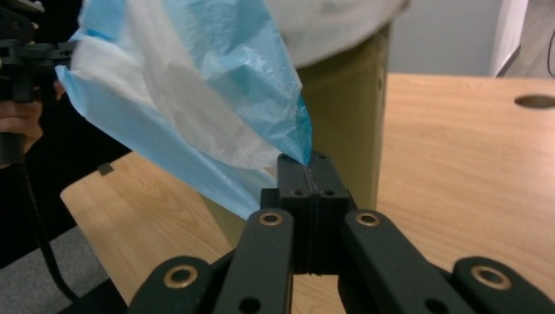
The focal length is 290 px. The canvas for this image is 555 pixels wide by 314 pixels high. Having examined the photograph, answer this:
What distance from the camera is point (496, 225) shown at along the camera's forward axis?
245 mm

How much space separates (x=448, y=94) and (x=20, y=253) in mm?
1380

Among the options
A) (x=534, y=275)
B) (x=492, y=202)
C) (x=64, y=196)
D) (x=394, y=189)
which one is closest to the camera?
(x=534, y=275)

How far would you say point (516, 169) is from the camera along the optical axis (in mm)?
293

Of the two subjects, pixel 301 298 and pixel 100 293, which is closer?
pixel 301 298

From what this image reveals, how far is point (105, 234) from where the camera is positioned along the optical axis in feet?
1.17

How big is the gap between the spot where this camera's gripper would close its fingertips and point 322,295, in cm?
15.8

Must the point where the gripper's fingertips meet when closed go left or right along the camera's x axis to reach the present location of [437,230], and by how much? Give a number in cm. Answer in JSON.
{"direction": "right", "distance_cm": 13.6}

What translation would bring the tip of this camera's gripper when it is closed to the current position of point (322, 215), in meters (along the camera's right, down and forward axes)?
(0.004, 0.010, -0.033)

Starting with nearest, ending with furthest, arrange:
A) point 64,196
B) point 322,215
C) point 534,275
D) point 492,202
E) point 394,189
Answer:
point 322,215 < point 534,275 < point 492,202 < point 394,189 < point 64,196

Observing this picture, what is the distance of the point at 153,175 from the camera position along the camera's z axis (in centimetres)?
45.6

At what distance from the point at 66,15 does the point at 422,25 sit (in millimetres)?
1702

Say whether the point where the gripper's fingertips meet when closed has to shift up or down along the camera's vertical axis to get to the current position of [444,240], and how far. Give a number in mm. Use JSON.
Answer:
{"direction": "down", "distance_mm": 66}

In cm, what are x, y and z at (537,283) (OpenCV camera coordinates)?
(18.5, 9.0, 20.2)

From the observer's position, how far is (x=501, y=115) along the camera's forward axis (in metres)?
0.38

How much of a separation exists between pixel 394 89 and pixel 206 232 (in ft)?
1.37

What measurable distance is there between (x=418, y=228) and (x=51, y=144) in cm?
119.2

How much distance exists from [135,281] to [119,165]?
298mm

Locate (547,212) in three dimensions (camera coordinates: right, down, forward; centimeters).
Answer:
(23.4, 4.9, 24.5)

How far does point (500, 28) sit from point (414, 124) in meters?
1.56

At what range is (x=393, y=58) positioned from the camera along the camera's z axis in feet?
6.02

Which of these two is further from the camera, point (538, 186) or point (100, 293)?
point (100, 293)

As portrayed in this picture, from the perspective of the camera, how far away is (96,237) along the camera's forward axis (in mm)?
354

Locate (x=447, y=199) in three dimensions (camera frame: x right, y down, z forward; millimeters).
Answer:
(169, 43, 281)

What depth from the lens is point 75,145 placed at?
1.05 metres

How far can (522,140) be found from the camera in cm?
33.0

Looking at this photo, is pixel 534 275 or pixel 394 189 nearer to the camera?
pixel 534 275
